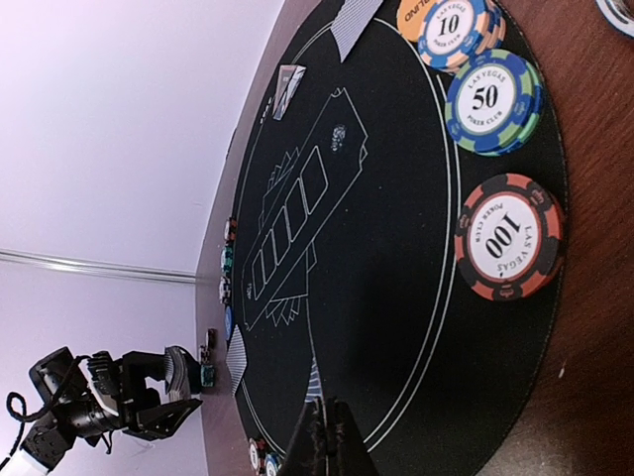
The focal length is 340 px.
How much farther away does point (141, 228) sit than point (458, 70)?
700mm.
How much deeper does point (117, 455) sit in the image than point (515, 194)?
498mm.
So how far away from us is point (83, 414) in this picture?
313mm.
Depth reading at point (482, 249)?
100mm.
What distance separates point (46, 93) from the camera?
472mm.
